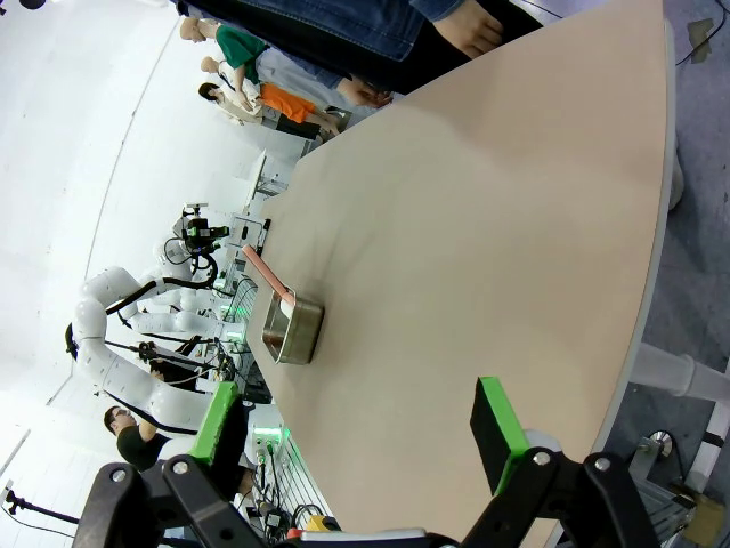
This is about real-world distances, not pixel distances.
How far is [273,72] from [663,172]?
247.1 cm

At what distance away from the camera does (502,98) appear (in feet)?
1.275

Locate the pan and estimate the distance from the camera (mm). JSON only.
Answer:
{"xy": [293, 330], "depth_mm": 653}

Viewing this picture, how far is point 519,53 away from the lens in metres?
0.377

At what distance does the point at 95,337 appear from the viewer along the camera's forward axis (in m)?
0.958

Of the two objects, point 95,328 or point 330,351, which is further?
point 95,328

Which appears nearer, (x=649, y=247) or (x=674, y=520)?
(x=649, y=247)

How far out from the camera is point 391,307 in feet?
1.603

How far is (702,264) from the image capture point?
81.2 cm

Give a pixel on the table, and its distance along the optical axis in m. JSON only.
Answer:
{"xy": [479, 230], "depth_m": 0.377}

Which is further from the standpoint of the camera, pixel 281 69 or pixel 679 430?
pixel 281 69

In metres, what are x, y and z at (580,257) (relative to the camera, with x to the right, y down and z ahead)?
(0.150, -0.017, 0.264)

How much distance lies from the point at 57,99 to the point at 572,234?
5477 mm

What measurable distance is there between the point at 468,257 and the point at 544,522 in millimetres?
242

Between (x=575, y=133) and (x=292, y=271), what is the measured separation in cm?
74.6

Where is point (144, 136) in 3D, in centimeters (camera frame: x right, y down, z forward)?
(-262.6, -171.2, 420.0)

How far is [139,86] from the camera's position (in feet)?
13.421

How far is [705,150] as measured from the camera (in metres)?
0.831

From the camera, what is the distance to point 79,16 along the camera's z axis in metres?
3.528
